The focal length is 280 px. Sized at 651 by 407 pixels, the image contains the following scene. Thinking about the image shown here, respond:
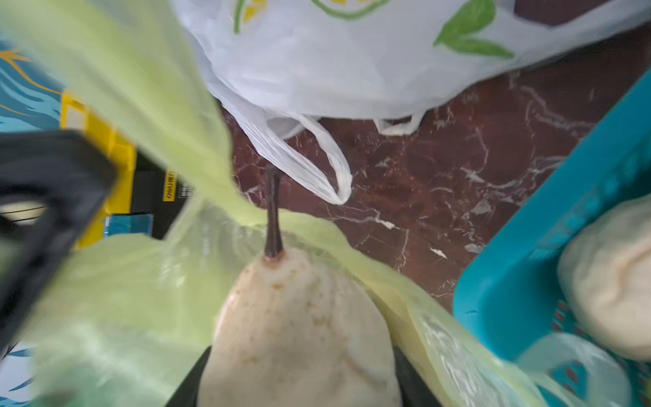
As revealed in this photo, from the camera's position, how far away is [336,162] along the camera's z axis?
257 millimetres

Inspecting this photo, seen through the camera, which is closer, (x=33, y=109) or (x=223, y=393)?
(x=223, y=393)

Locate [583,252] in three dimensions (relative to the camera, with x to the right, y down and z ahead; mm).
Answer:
(132, 24, 157)

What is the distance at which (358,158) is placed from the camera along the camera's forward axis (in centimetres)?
30.0

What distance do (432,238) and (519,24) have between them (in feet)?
0.509

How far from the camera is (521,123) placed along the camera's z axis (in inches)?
8.79

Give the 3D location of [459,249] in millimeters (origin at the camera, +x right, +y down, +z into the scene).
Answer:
(113, 36, 248)

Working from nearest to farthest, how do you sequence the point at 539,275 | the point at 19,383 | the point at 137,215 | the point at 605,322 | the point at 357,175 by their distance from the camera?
the point at 605,322, the point at 539,275, the point at 357,175, the point at 137,215, the point at 19,383

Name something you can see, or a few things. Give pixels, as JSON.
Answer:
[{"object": "cream pear", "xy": [297, 301]}]

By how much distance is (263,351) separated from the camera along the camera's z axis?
0.229ft

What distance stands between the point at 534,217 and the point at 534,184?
0.103 m

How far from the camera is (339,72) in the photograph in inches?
7.90

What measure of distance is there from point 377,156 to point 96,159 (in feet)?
0.831

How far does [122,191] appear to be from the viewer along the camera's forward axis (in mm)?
333

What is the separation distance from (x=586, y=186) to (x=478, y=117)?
12.6cm

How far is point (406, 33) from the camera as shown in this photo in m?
0.180

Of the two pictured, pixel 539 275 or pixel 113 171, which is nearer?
pixel 113 171

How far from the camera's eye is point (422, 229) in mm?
265
